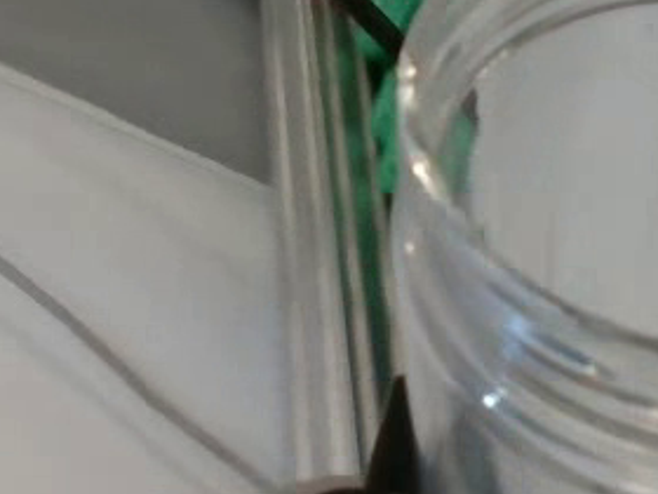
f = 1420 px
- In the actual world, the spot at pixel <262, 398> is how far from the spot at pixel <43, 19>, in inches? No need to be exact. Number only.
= 12
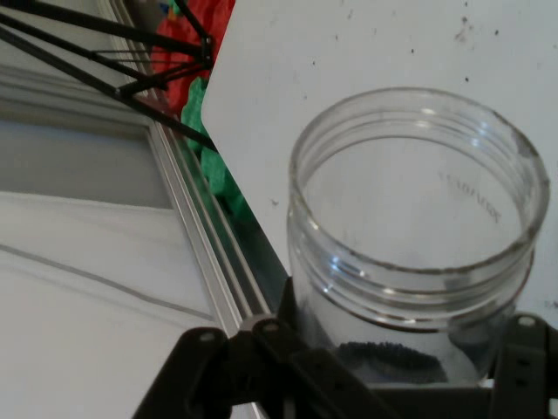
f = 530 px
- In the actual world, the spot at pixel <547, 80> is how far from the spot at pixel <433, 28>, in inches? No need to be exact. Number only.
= 5
